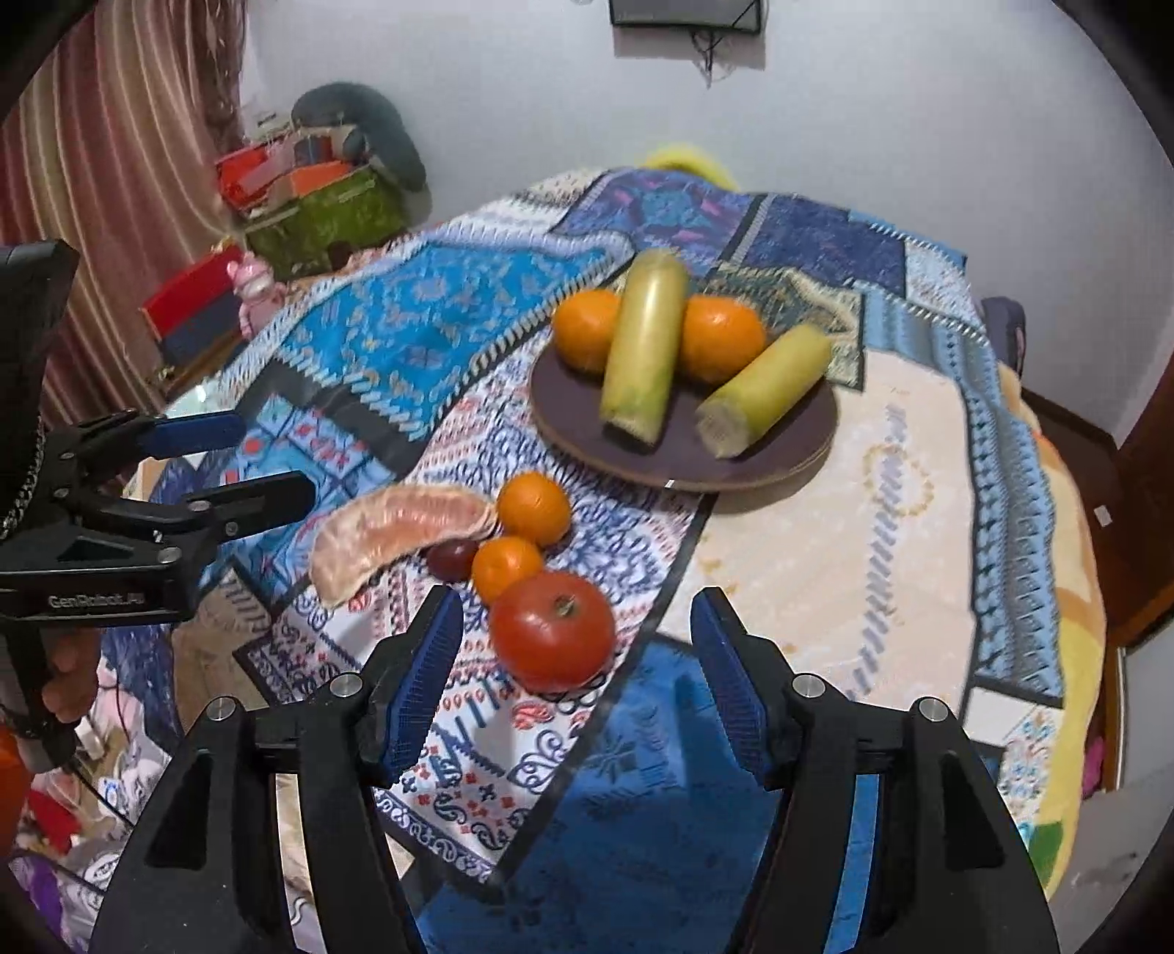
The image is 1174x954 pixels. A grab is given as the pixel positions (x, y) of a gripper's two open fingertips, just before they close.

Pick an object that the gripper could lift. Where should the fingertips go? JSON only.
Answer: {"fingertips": [[470, 659], [639, 621]]}

